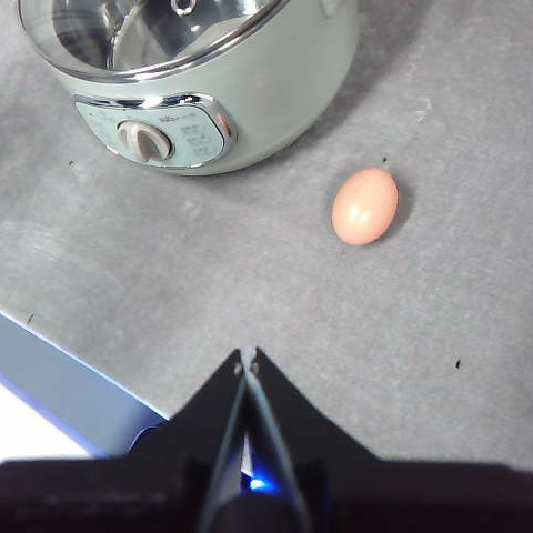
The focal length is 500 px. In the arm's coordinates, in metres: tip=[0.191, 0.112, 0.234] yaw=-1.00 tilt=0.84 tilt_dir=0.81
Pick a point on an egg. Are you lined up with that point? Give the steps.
Egg: pixel (365, 200)
Going straight down, the gripper lands at: (331, 445)
Gap right in the picture: about 0.039 m
Gap up in the picture: about 0.158 m
Picture right, in the arm's axes = (cos(yaw), sin(yaw)) = (cos(-1.00), sin(-1.00)) = (0.540, -0.841)
Picture up, in the arm's axes = (-sin(yaw), cos(yaw)) = (0.841, 0.540)
Move = gap right * picture right + gap up * picture up = 0.039 * (0.540, -0.841) + 0.158 * (0.841, 0.540) = (0.154, 0.053) m
Goal = tip + move = (0.191, 0.112) + (0.154, 0.053) = (0.345, 0.165) m
Length of the move = sqrt(0.154^2 + 0.053^2) = 0.163 m
Lined up (within 0.02 m)? 0.163 >= 0.02, so no
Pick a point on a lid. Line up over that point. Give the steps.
Lid: pixel (94, 39)
Going straight down, the gripper lands at: (331, 445)
Gap right in the picture: about -0.176 m
Gap up in the picture: about 0.328 m
Picture right, in the arm's axes = (cos(yaw), sin(yaw)) = (cos(-1.00), sin(-1.00)) = (0.540, -0.841)
Picture up, in the arm's axes = (-sin(yaw), cos(yaw)) = (0.841, 0.540)
Move = gap right * picture right + gap up * picture up = -0.176 * (0.540, -0.841) + 0.328 * (0.841, 0.540) = (0.181, 0.325) m
Goal = tip + move = (0.191, 0.112) + (0.181, 0.325) = (0.372, 0.437) m
Length of the move = sqrt(0.181^2 + 0.325^2) = 0.372 m
Lined up before moving (within 0.02 m)? 0.372 >= 0.02, so no
